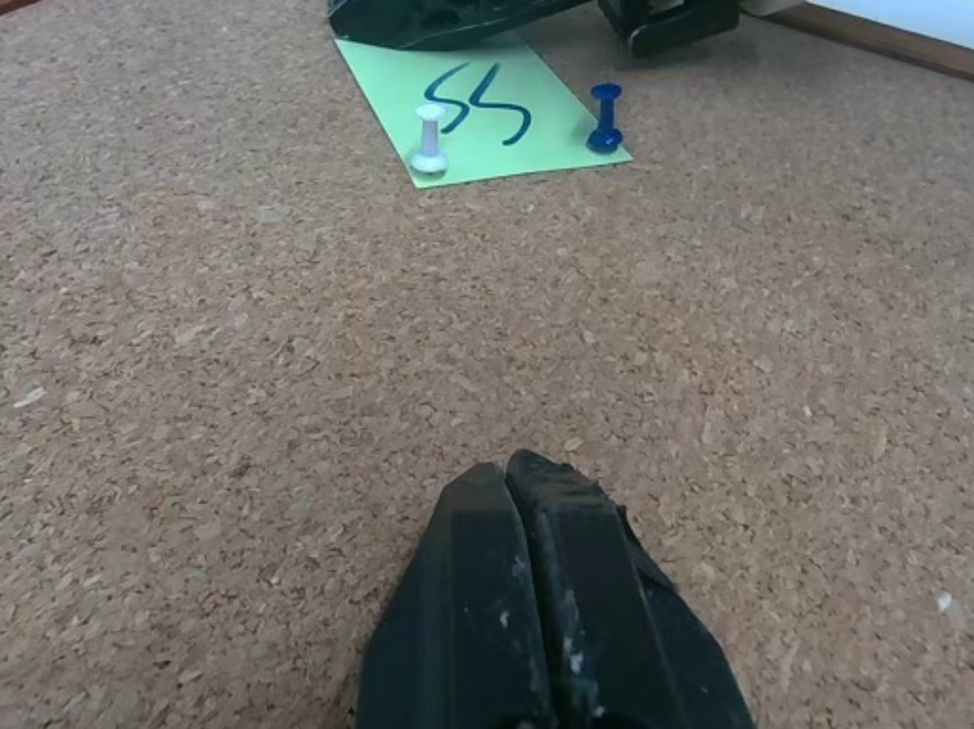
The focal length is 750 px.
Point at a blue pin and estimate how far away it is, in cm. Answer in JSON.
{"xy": [605, 118], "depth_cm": 16.7}
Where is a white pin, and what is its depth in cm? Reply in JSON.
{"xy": [432, 139], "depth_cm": 15.6}
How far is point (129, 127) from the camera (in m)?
0.16
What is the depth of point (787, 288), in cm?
14.4
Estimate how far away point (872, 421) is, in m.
0.12
